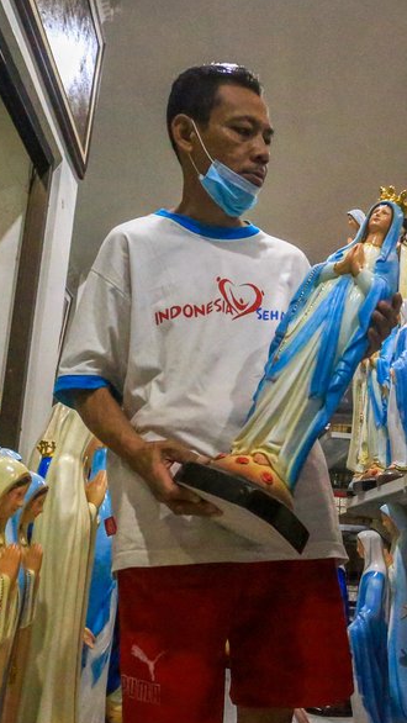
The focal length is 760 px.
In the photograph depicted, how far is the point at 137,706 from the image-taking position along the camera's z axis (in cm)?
86

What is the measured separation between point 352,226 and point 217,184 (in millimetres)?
568

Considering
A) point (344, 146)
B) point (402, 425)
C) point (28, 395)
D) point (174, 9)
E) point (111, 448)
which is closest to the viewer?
point (111, 448)

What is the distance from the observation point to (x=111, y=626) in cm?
221

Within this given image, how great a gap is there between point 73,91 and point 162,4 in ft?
2.19

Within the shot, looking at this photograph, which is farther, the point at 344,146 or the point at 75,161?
the point at 344,146

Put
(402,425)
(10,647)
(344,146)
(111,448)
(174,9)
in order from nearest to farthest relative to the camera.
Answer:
(111,448) < (10,647) < (402,425) < (174,9) < (344,146)

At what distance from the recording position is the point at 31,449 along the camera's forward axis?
2.31m

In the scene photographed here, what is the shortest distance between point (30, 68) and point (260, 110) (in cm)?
135

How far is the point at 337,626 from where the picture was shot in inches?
35.5

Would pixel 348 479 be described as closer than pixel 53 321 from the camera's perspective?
No

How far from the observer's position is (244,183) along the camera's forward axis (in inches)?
39.3

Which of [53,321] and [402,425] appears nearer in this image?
[402,425]

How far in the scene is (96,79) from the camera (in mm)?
2953

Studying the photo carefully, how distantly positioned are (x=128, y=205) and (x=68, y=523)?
2.73 m

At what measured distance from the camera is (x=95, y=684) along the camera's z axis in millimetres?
2108

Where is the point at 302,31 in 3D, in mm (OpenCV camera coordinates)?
(404, -1339, 3082)

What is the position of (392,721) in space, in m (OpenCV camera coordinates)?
(0.45, 0.86, 1.80)

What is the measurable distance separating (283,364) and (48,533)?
113 centimetres

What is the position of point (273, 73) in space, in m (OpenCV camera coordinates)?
(0.30, -1.25, 3.30)

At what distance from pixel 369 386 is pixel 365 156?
180 cm

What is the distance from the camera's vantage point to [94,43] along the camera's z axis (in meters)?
2.89

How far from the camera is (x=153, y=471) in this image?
32.6 inches
